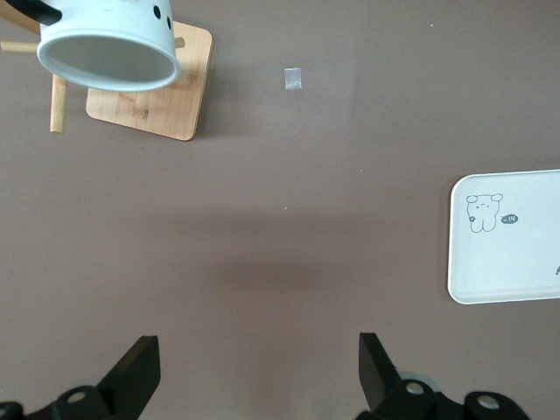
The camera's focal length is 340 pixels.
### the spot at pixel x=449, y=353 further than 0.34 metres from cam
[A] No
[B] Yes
B

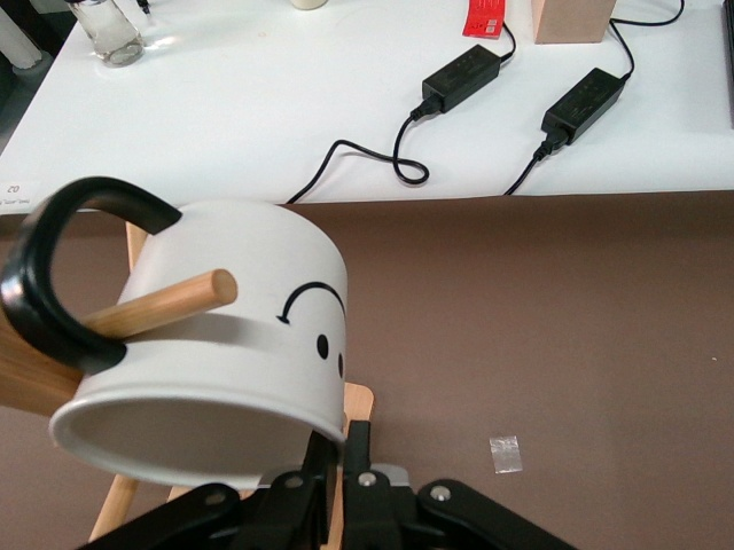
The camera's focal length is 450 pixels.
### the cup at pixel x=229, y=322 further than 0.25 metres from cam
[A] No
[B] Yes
A

